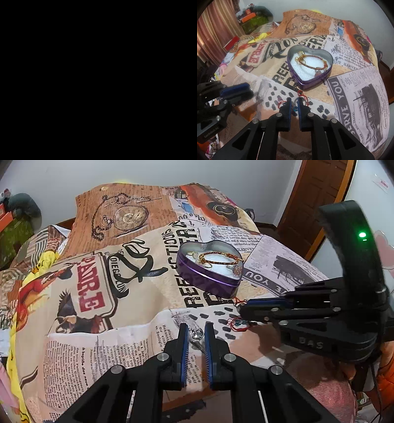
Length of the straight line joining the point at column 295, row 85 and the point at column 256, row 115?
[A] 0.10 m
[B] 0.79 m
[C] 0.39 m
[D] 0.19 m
[A]

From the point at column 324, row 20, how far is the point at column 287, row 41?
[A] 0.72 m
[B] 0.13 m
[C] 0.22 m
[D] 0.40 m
[D]

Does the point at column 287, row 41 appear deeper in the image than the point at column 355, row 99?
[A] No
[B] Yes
[B]

